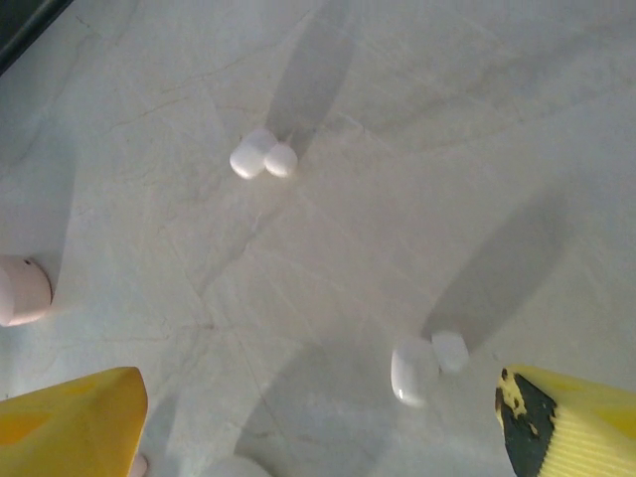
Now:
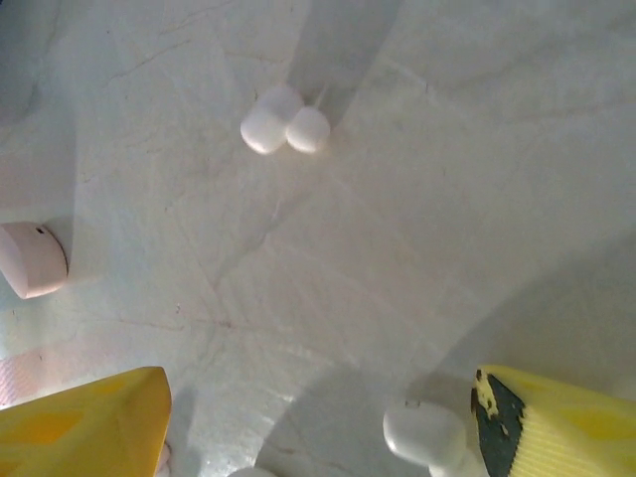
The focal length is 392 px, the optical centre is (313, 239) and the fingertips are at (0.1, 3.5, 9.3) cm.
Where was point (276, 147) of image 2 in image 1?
[257, 172]
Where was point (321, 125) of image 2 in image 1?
[291, 156]
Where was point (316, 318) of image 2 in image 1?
[287, 309]
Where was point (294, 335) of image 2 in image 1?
[269, 326]
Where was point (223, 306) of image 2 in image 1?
[207, 311]
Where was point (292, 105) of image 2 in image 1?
[269, 142]
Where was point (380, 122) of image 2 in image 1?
[333, 153]
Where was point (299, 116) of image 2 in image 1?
[274, 149]
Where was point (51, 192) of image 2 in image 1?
[42, 226]
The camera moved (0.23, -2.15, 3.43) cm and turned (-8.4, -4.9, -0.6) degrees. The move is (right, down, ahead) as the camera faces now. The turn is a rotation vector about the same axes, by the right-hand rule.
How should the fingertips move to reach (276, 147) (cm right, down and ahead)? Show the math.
Match in image 1: (257, 172)
Lens distortion: small
Corrected for the turn = (257, 172) rotated by (8.4, 4.9, 0.6) degrees = (291, 111)
Parallax in y = 111 − 147 = -36 px
Pixels from centre = 111 − 239 = -128 px
Depth = (focal length × move down − pixels from centre × move ahead) / parallax = (392 × (-2.15) − (-128) × 3.43) / (-36) = (-842.8 − (-439.04)) / (-36) = -403.76 / (-36) = 11.2 cm
Right of the camera = (x − centre x) × depth / focal length = (276 − 313) × 11.2 / 392 = -1.1 cm
Down from the camera = (y − centre y) × depth / focal length = (147 − 239) × 11.2 / 392 = -2.6 cm
Offset = (right, down, depth) − fingertips = (-1.1, -2.6, 11.2) − (0.1, 3.5, 9.3) = (-1.2, -6.1, 1.9) cm
Is that point where the fingertips would close? no
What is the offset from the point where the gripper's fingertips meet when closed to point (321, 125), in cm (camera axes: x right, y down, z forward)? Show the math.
Match in image 1: (291, 156)
Lens distortion: small
Corrected for the turn = (291, 156) rotated by (8.4, 4.9, 0.6) degrees = (326, 94)
Parallax in y = 94 − 125 = -31 px
Pixels from centre = 94 − 239 = -145 px
Depth = (focal length × move down − pixels from centre × move ahead) / parallax = (392 × (-2.15) − (-145) × 3.43) / (-31) = (-842.8 − (-497.35)) / (-31) = -345.45 / (-31) = 11.1 cm
Right of the camera = (x − centre x) × depth / focal length = (321 − 313) × 11.1 / 392 = 0.2 cm
Down from the camera = (y − centre y) × depth / focal length = (125 − 239) × 11.1 / 392 = -3.2 cm
Offset = (right, down, depth) − fingertips = (0.2, -3.2, 11.1) − (0.1, 3.5, 9.3) = (0.1, -6.7, 1.8) cm
Is that point where the fingertips would close? no
